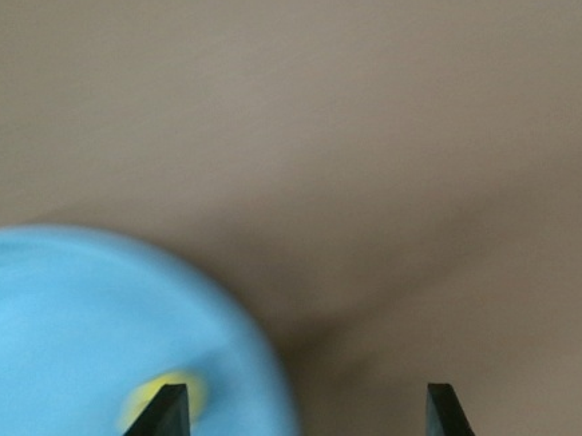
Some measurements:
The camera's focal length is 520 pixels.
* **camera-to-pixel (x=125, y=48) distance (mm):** 225
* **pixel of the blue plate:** (x=42, y=322)
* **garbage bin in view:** no
